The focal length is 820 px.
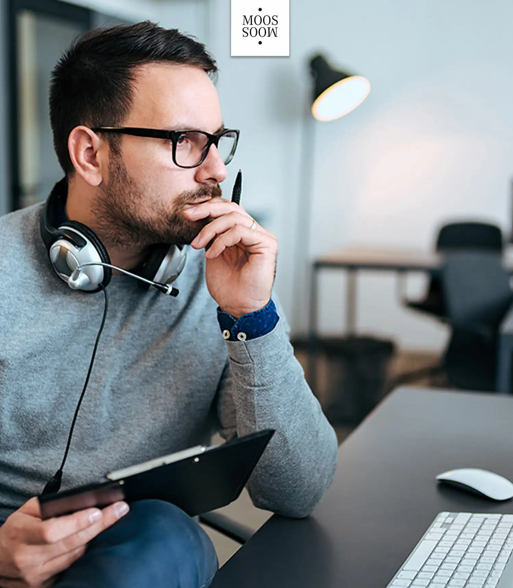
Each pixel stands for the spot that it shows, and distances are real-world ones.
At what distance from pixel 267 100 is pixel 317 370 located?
5.51 ft

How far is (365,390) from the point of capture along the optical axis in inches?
142

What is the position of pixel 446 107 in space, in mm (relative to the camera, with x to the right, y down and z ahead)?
(1037, -1017, 4492)

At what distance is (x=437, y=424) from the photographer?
132 centimetres

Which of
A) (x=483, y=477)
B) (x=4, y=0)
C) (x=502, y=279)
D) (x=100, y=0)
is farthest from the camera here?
(x=100, y=0)

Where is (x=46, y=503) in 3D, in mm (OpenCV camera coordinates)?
(-182, 182, 719)

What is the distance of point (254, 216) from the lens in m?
4.40

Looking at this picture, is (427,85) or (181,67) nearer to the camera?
(181,67)

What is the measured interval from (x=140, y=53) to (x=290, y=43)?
291 millimetres

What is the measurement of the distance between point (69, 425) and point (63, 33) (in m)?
3.42

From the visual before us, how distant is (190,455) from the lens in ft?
2.49

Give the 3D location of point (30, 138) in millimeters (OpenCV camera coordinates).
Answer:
(-1089, -752, 3984)

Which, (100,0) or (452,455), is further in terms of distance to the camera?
(100,0)

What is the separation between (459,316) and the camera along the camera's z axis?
9.48 ft

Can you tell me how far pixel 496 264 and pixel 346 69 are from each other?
1539 millimetres

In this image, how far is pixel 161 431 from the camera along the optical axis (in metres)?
1.14

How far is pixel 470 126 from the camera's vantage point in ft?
14.7

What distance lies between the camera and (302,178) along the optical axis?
4.79 metres

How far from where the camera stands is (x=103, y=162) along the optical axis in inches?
46.2

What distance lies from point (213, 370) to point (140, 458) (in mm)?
158

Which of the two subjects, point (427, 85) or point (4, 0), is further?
point (427, 85)

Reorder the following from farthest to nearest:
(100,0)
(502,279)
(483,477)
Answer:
(100,0) > (502,279) > (483,477)

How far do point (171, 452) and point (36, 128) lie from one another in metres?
3.17
